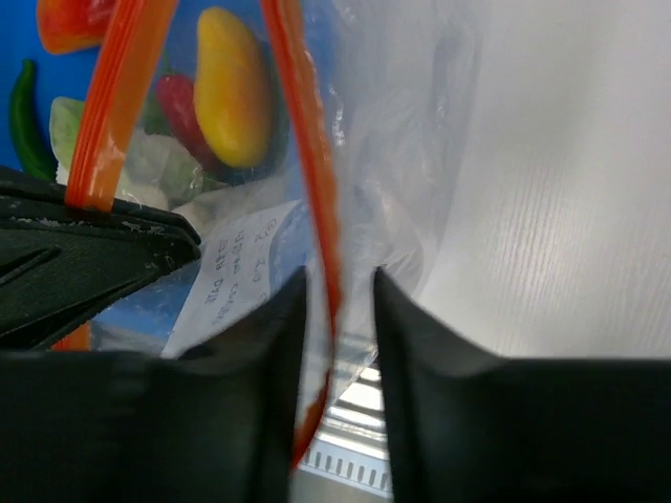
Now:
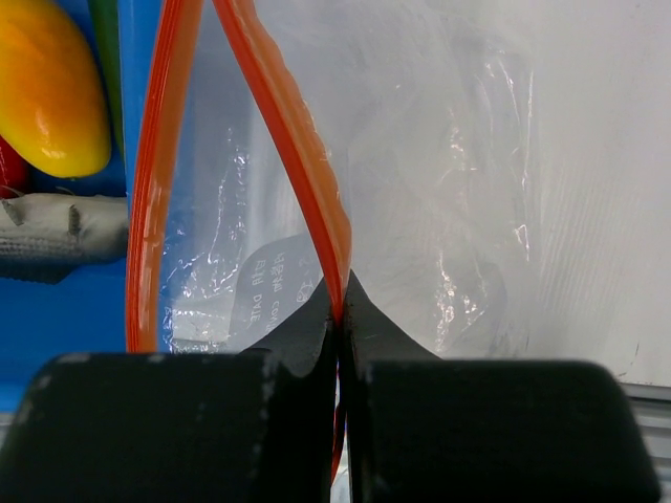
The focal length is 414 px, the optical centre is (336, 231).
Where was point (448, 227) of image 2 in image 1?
[550, 244]
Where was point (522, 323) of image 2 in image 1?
[626, 350]
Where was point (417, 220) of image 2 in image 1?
[519, 234]
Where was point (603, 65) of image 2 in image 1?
out of view
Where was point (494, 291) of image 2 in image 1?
[596, 313]
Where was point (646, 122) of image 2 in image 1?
out of view
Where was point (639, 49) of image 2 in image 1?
out of view
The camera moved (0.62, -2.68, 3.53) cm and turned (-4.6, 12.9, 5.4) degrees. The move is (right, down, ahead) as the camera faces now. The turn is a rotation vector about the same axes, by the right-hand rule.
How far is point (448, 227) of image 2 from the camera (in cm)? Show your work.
Match in image 1: (550, 244)
Lens distortion: small
Corrected for the turn = (550, 244) rotated by (4.6, -12.9, -5.4) degrees = (442, 197)
Parallax in y = 197 - 227 = -30 px
Pixels from centre = 197 - 231 = -34 px
Depth = (focal length * move down - pixels from centre * move ahead) / parallax = (414 * (-2.68) - (-34) * 3.53) / (-30) = (-1109.52 - (-120.02)) / (-30) = -989.5 / (-30) = 33.0 cm
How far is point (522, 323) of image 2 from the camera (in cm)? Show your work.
Match in image 1: (626, 350)
Lens distortion: too large to triangulate
Depth by eye: about 34.8 cm
